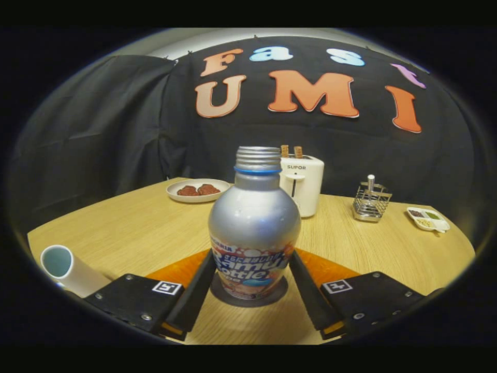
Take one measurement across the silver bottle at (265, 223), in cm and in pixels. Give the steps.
Physical size ≈ 6.1 cm
Opposite edges: (208, 223), (300, 223)
Size in pixels = 300 - 208 = 92 px
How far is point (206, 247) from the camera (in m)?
0.250
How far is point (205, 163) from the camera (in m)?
0.770
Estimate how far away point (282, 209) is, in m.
0.103
